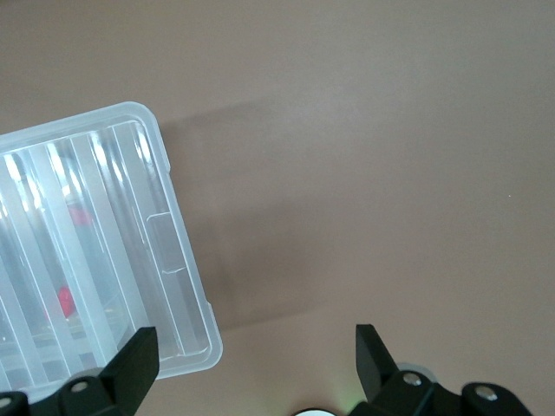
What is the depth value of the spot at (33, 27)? Maybe 58.7 cm.
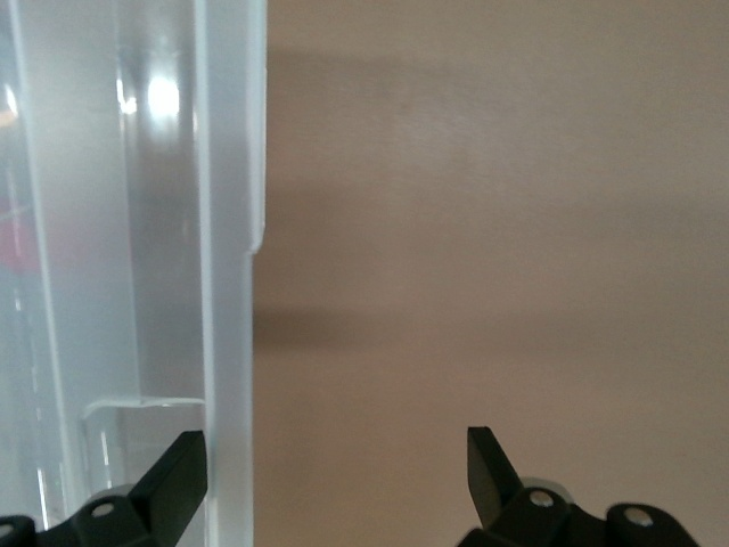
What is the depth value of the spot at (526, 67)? Maybe 28.4 cm.
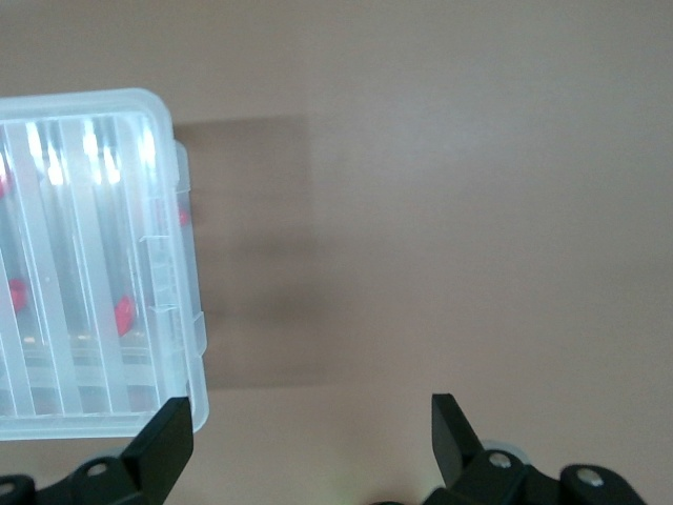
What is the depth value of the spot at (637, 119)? Maybe 55.2 cm.
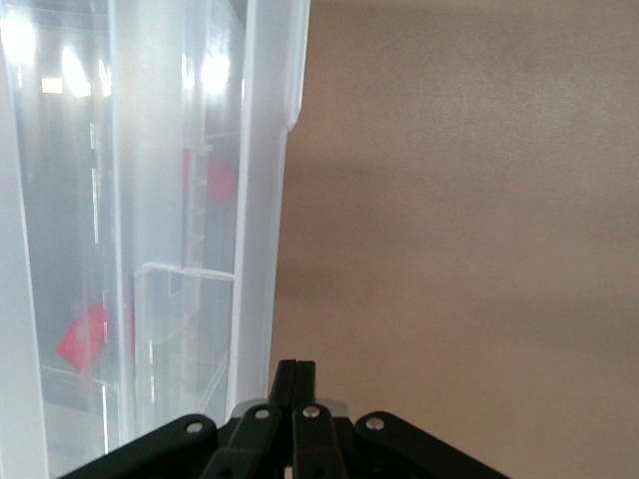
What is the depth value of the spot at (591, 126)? Maybe 25.8 cm.
